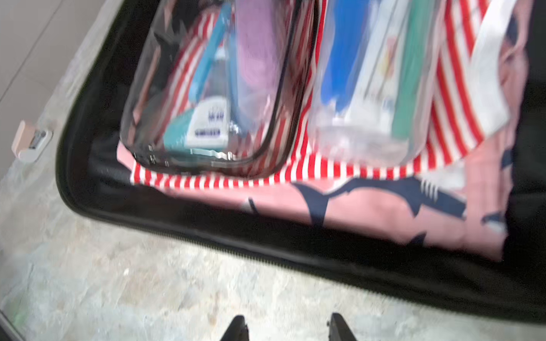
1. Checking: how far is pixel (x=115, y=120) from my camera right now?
26 cm
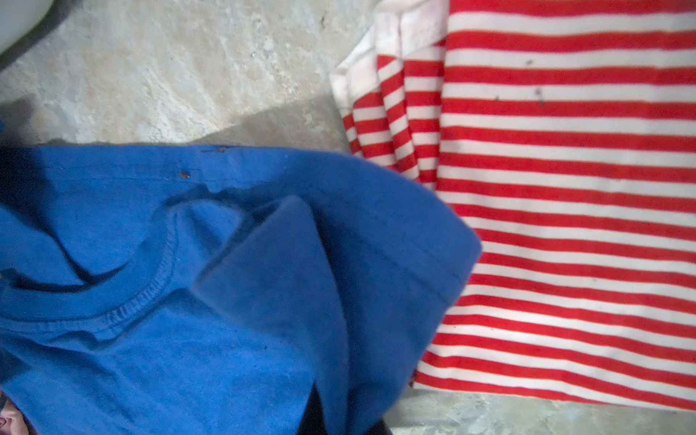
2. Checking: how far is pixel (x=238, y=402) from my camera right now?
14 cm
